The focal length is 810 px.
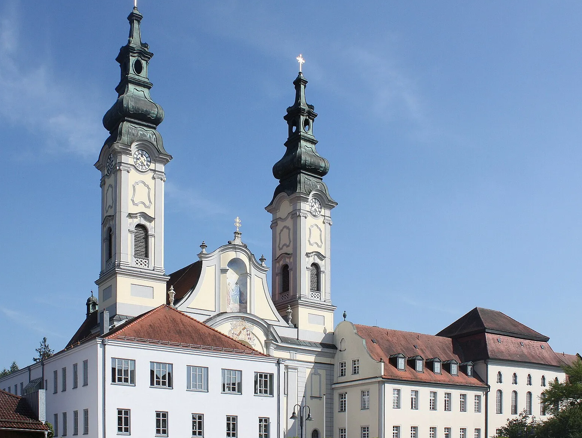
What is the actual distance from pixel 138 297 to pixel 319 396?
49.6 ft

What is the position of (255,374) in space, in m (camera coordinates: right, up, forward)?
(-1.72, -7.61, 39.43)

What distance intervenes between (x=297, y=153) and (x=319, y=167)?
204cm

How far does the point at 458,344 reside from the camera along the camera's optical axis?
6191 centimetres

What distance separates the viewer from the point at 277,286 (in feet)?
198

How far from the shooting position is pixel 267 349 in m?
53.7

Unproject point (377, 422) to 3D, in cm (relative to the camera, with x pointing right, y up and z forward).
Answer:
(561, -1312, 5204)

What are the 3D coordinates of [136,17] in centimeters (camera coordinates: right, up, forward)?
(-1097, 1431, 5727)

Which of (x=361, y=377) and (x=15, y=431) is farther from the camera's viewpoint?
(x=361, y=377)

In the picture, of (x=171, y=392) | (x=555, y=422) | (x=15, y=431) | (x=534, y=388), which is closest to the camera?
(x=15, y=431)

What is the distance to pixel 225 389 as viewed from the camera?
38227mm

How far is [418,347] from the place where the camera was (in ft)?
193

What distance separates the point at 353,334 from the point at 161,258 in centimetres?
1459

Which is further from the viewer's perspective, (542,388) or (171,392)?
(542,388)

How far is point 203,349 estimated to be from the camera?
124ft

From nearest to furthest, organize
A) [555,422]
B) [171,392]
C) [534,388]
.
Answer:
[171,392], [555,422], [534,388]

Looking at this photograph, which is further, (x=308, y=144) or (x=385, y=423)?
(x=308, y=144)

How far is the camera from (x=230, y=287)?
53.8m

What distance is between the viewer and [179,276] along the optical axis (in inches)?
2265

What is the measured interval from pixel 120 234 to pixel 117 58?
44.2 feet

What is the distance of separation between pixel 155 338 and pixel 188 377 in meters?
2.35

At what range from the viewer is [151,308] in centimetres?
5123

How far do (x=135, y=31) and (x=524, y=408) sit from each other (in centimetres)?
3934
